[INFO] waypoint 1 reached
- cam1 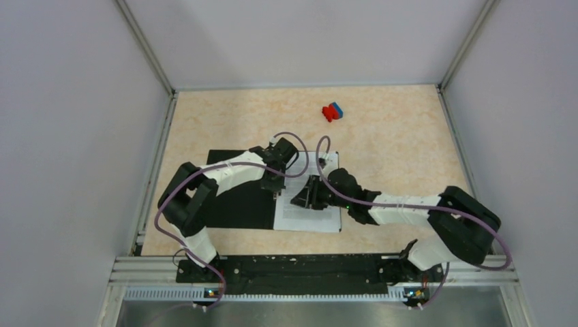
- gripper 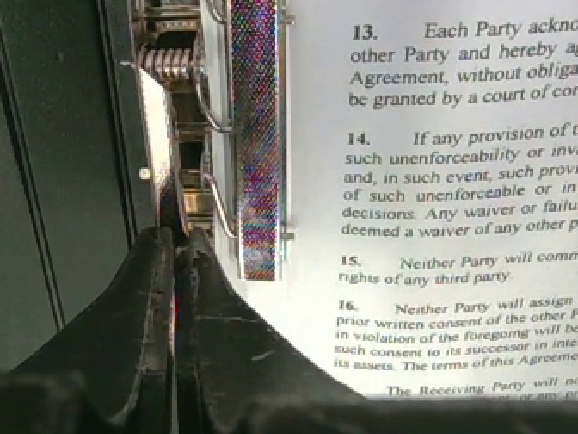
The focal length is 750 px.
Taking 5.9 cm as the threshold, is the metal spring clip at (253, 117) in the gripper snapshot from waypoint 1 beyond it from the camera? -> yes
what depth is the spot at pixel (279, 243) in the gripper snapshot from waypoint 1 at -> 16 cm
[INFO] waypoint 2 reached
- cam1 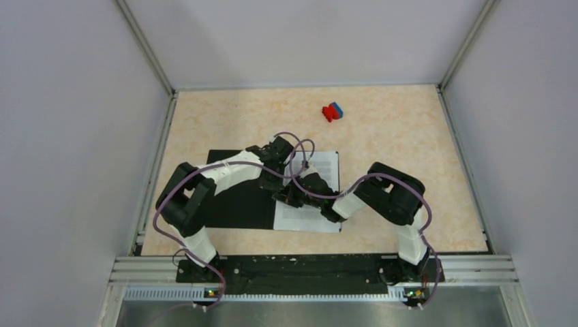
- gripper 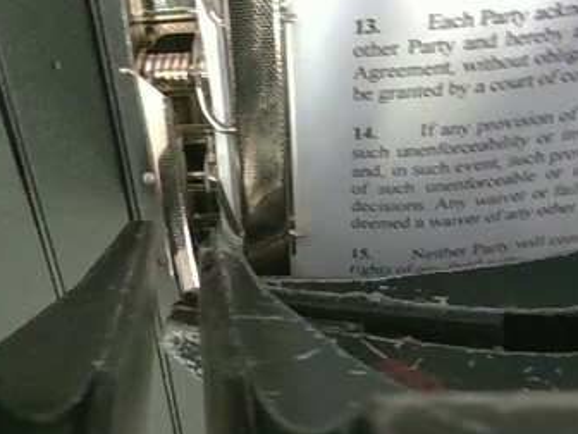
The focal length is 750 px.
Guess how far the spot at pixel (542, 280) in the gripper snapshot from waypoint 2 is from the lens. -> 13 cm
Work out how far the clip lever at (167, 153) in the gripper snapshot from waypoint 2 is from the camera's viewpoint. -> 14 cm
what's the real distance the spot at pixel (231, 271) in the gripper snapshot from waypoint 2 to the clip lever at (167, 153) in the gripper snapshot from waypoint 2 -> 3 cm
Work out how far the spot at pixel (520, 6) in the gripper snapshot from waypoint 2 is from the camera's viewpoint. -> 13 cm
